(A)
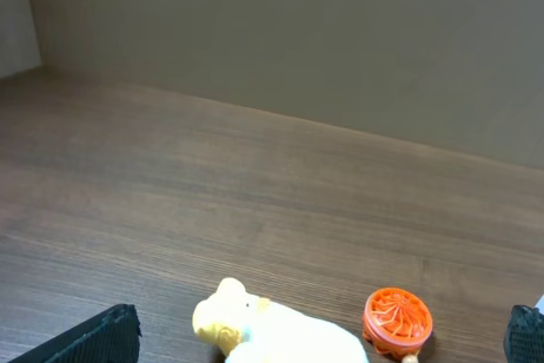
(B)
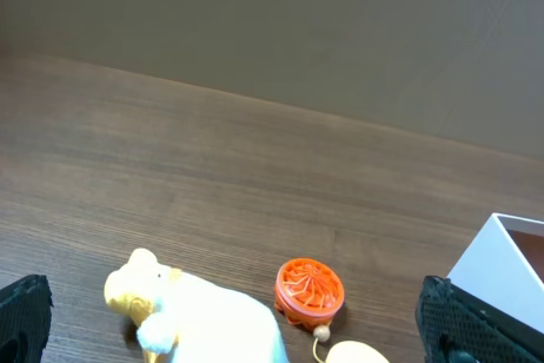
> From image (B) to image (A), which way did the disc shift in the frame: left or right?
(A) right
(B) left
A
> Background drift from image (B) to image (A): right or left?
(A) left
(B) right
B
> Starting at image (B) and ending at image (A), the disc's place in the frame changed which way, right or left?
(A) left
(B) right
B
